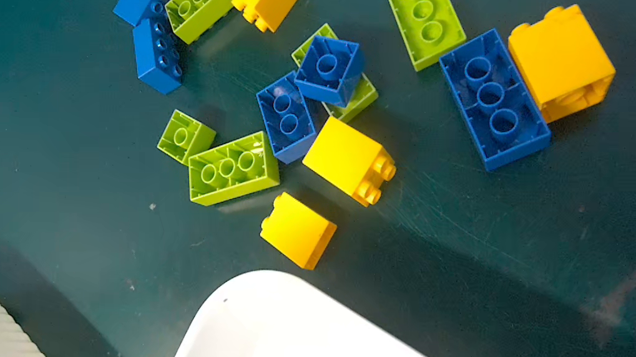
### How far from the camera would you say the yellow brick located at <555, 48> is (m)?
I'd estimate 0.202 meters.

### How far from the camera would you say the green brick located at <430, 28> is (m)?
I'd estimate 0.256 meters.

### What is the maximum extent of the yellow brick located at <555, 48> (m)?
Approximately 0.048 meters.

